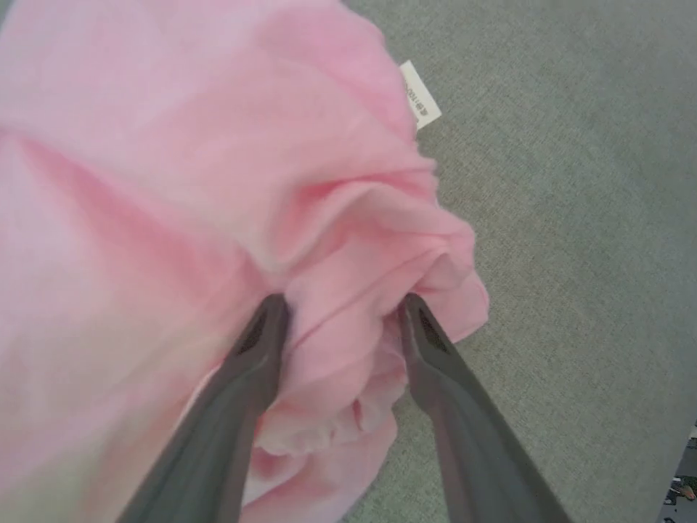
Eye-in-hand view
(1) Quick one: depth of point (628,218) (centimetres)?
Solution: 19
(2) What distance separates point (589,457) from the camera (centimetres)?
Solution: 15
(3) Point (681,194) and point (589,457): distance (centimetres)?
Solution: 16
